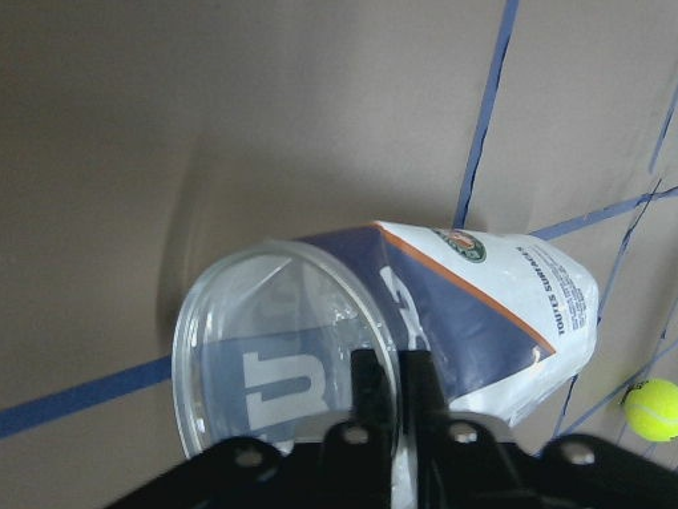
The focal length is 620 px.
the point at (408,433) depth (from camera):
13.9 cm.
depth reading for the point at (146,181):
17.7 cm.
est. distance the point at (408,433) to the point at (233,40):
11.7 cm.
